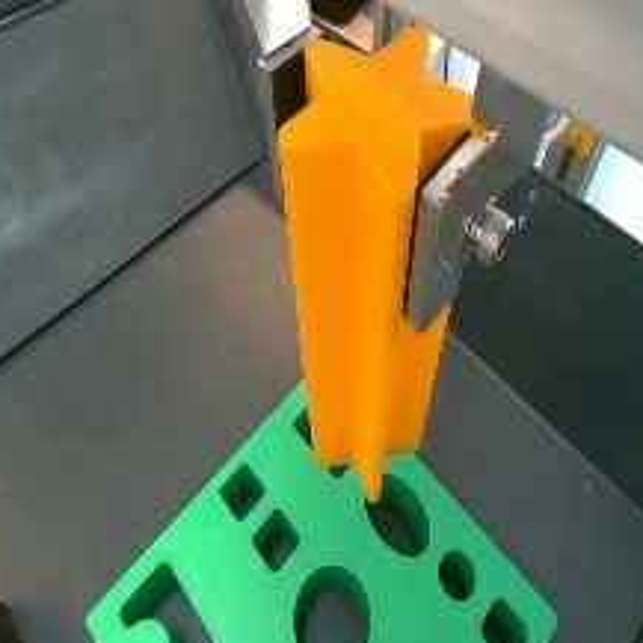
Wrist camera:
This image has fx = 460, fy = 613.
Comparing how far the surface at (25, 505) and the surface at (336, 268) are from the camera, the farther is the surface at (25, 505).
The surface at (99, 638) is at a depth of 30.4 centimeters.
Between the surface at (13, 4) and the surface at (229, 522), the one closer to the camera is the surface at (229, 522).
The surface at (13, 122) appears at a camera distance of 46.4 centimeters.
